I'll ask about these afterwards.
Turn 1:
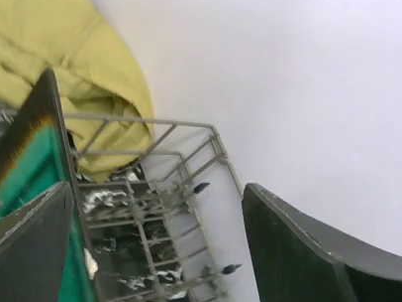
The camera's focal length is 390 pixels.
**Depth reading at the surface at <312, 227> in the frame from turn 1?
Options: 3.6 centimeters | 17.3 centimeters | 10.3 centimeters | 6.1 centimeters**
10.3 centimeters

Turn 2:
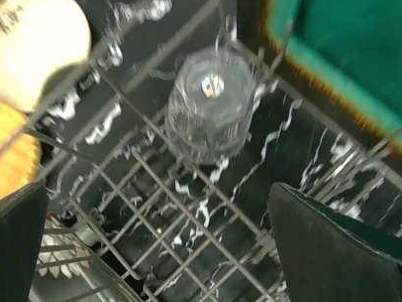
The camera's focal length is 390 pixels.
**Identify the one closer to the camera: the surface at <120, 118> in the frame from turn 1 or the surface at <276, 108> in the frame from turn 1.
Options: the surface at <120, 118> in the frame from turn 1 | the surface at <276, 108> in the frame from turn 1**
the surface at <276, 108> in the frame from turn 1

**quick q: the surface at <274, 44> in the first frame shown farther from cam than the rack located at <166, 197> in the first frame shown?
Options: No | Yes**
No

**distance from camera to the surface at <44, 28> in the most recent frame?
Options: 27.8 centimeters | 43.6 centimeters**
43.6 centimeters

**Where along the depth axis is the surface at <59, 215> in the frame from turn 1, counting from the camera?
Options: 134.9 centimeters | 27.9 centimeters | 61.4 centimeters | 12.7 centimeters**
12.7 centimeters

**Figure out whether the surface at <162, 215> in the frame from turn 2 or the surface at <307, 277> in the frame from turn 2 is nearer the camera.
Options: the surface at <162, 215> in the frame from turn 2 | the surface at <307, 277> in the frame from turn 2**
the surface at <307, 277> in the frame from turn 2

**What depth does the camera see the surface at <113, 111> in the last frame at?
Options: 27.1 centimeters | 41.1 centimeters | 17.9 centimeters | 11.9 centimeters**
41.1 centimeters

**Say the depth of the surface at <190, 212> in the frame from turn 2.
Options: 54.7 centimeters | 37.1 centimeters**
37.1 centimeters

